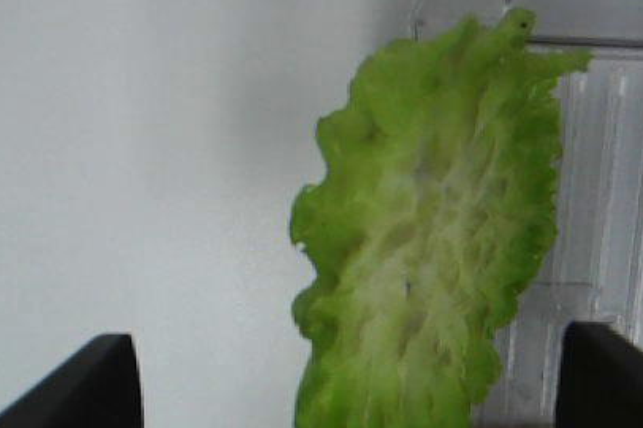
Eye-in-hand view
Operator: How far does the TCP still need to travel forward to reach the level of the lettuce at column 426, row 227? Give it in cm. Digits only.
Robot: 6
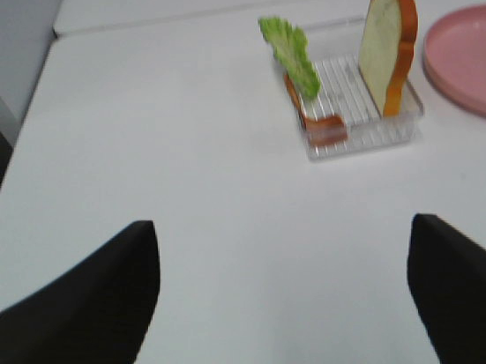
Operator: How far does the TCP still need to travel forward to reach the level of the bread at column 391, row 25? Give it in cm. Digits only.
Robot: 37
